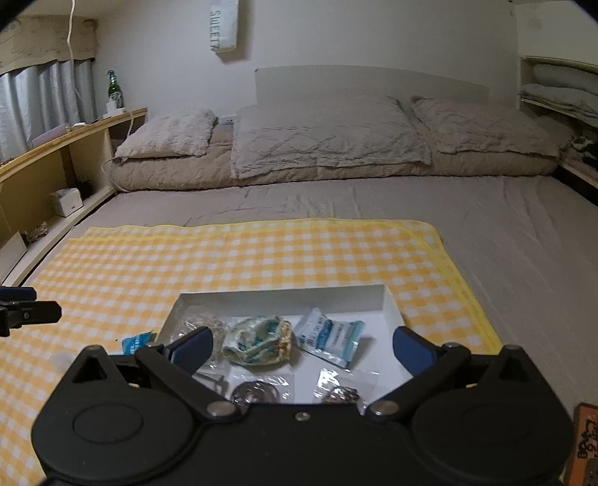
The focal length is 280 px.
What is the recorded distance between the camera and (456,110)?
0.935 metres

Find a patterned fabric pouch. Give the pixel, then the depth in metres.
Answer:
(258, 338), 0.340 metres

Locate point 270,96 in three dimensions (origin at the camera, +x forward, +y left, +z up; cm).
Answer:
(109.1, 16.2, 73.5)

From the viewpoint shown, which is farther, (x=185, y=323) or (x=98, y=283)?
(x=98, y=283)

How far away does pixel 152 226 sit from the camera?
2.268 ft

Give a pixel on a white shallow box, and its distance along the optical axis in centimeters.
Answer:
(284, 295), 40.2 centimeters

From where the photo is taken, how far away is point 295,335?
37.8cm

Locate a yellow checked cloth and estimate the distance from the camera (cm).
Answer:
(262, 258), 55.0 cm

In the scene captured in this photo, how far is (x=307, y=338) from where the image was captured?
36.7cm

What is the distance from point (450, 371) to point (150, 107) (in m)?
1.514

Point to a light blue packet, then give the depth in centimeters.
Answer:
(331,335), 34.9 centimeters

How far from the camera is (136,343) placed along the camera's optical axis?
13.91 inches

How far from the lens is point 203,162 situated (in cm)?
90.1

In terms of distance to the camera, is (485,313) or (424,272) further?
(424,272)

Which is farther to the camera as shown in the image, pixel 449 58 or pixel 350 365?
pixel 449 58

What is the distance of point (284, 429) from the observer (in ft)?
0.163

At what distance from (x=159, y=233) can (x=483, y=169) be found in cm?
113.4

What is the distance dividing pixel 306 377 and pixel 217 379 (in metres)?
0.112

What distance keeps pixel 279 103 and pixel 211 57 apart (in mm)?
414

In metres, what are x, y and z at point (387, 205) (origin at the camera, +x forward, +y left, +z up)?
(0.723, -0.220, 0.145)

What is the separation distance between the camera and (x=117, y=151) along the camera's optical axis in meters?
0.845
